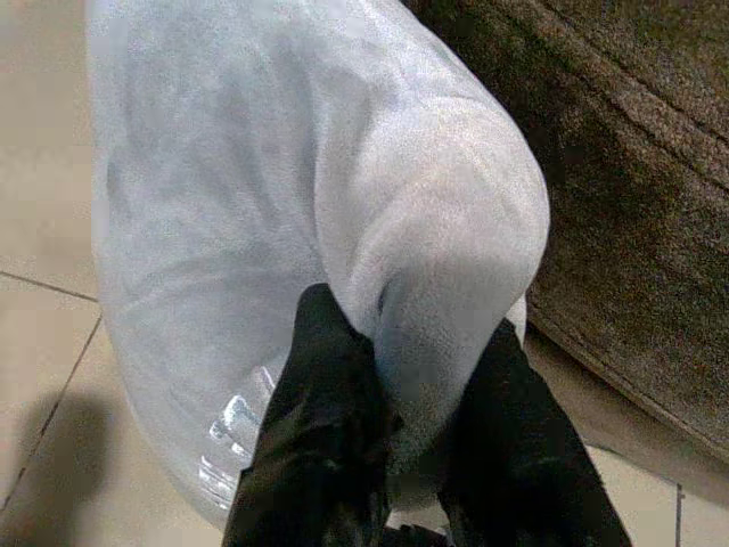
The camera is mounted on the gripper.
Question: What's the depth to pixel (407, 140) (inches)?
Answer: 2.8 in

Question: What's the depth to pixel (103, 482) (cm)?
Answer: 44.1 cm

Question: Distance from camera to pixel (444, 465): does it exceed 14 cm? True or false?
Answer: False

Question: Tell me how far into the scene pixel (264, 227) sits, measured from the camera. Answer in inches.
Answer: 4.3 in

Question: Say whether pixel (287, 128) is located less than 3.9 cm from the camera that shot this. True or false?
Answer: False

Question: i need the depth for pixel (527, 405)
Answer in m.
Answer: 0.058 m

